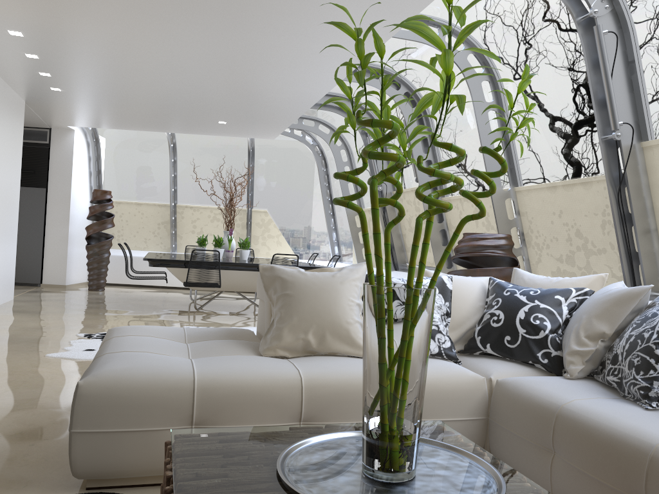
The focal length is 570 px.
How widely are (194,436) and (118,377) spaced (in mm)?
683

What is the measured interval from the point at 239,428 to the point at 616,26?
3.88 m

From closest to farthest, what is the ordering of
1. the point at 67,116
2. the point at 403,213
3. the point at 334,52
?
1. the point at 403,213
2. the point at 334,52
3. the point at 67,116

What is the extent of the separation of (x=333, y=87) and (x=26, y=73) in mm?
3688

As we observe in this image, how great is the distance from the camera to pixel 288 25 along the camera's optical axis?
4864 mm

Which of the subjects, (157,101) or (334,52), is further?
(157,101)

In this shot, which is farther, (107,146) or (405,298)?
(107,146)

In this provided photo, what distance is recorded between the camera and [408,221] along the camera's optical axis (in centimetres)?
827

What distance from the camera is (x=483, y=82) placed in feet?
19.1

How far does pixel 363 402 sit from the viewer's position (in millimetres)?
1568

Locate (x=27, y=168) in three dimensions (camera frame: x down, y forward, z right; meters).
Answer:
(-1.44, 10.39, -5.50)

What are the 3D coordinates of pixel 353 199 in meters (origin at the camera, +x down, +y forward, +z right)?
(-0.14, 1.69, 0.07)

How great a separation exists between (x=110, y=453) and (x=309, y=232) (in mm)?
9800

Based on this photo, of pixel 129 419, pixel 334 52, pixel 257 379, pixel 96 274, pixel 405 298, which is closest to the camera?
pixel 405 298

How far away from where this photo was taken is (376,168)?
27.7 ft

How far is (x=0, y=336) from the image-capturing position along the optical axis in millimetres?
5427

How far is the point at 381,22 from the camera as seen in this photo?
185 inches

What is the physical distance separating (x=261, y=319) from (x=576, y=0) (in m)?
3.15

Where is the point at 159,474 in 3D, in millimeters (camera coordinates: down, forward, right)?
(932, 2337, -697)

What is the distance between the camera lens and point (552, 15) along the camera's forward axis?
4.59 metres

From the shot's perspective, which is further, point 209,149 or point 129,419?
point 209,149

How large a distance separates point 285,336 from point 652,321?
64.6 inches

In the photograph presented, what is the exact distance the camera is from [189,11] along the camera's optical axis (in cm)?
469
